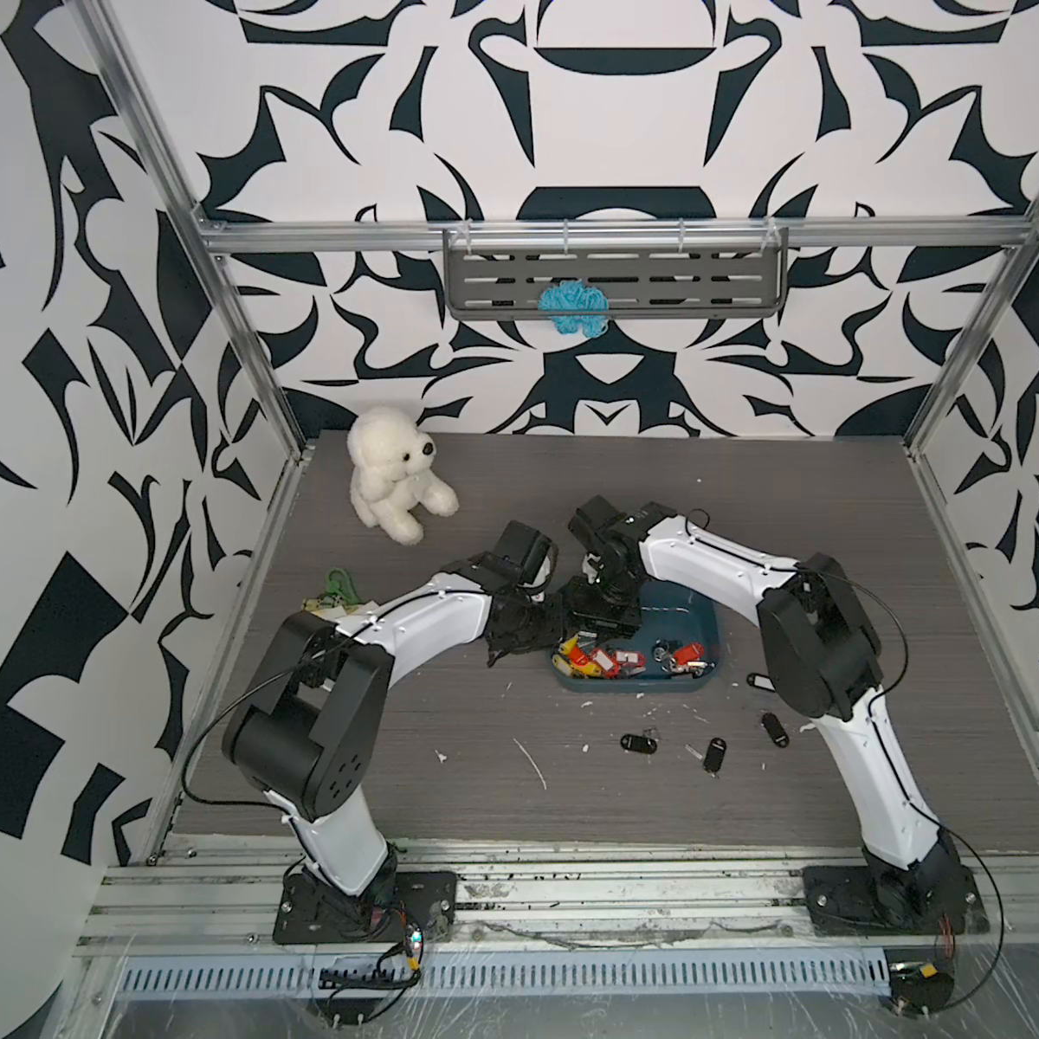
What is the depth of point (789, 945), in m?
0.73
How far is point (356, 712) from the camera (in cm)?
47.0
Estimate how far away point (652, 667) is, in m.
0.94
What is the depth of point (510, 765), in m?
0.86
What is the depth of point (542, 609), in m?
0.85
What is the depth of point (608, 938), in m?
0.74
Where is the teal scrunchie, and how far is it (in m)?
(574, 297), 0.924 m
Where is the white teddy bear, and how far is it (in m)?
(391, 458), 0.955 m
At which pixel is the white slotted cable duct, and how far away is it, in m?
(845, 965), 0.724 m
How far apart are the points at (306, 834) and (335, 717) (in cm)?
14.6
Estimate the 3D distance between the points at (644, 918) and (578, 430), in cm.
79.9
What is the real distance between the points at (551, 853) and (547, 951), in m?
0.11
